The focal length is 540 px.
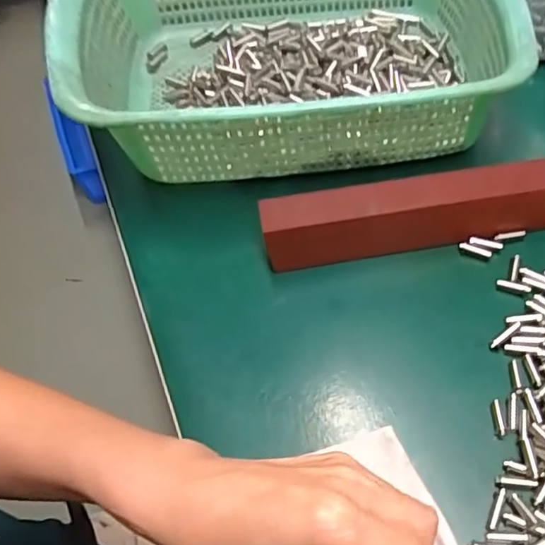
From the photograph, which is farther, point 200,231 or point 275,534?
point 200,231

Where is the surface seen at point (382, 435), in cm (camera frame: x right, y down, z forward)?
(5.9, 8.7, 27.4)

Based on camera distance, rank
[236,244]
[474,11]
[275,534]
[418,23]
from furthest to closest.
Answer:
[418,23] → [474,11] → [236,244] → [275,534]

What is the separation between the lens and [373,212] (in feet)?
1.085

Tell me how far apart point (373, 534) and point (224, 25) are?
0.438 meters

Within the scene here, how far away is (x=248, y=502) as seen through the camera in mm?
209

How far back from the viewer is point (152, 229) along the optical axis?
15.46 inches

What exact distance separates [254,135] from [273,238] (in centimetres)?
6.9

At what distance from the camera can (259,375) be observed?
32.3 centimetres

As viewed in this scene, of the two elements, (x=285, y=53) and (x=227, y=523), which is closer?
(x=227, y=523)

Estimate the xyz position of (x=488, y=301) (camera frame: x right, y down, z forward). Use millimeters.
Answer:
(133, 18, 318)

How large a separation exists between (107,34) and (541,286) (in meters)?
0.351

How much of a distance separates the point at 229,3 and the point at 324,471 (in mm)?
416

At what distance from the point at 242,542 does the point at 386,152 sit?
275 mm

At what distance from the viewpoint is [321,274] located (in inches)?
14.01

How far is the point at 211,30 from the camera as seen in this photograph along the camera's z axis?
0.509 metres

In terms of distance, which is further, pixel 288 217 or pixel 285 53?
pixel 285 53

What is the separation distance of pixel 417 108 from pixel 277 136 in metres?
0.090

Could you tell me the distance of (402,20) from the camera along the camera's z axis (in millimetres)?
494

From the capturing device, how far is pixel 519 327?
0.970ft

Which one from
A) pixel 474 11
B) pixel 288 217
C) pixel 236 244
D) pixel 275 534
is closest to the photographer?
pixel 275 534

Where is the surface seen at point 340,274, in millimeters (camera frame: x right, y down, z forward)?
(45, 3, 353)

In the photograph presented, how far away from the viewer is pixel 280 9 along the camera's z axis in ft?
1.673
